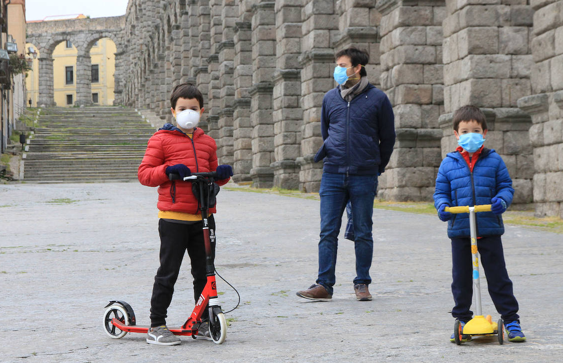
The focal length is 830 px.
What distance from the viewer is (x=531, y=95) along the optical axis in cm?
1191

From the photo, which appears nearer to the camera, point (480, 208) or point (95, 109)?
point (480, 208)

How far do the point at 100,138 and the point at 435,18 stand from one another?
2735 cm

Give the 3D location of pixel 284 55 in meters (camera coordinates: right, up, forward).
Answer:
(0.09, 3.66, 24.12)

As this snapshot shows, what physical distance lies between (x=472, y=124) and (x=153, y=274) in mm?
3847

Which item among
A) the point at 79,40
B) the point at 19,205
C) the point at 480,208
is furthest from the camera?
the point at 79,40

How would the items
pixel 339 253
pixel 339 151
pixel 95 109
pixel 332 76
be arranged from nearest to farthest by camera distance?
1. pixel 339 151
2. pixel 339 253
3. pixel 332 76
4. pixel 95 109

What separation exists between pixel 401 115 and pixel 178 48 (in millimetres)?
31907

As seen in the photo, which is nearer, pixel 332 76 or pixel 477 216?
pixel 477 216

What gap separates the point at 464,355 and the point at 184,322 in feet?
5.50

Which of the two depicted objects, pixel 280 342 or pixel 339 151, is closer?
pixel 280 342

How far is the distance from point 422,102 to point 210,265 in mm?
12562

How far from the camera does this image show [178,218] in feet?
15.5

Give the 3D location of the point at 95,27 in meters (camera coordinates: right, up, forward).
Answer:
(-17.48, 14.42, 77.93)

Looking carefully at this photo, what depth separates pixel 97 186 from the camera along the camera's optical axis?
25667mm

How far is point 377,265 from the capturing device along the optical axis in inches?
311

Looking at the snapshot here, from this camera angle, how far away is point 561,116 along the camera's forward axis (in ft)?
37.0

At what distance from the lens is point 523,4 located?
13696 millimetres

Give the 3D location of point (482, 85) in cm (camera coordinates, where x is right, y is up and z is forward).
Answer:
(330, 158, 1352)

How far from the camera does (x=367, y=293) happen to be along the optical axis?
6.05m

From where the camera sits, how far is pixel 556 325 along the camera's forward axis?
4.87 meters

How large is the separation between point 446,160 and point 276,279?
2840 mm

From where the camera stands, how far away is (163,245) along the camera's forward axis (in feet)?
15.6
